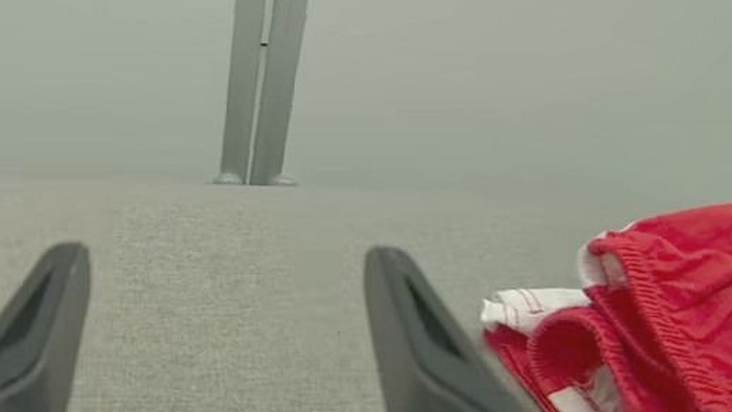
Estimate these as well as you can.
[request] please estimate depth for the surface at column 693, row 29
[reply] Approx. 91.1 centimetres
[request] At what distance from the camera does the surface at column 221, row 130 appear?
[reply] Approx. 79.8 centimetres
[request] Where along the depth axis is the surface at column 152, row 299, counting from the camera?
[reply] Approx. 33.3 centimetres
[request] Report the depth value at the surface at column 64, row 367.
[reply] Approx. 8.3 centimetres
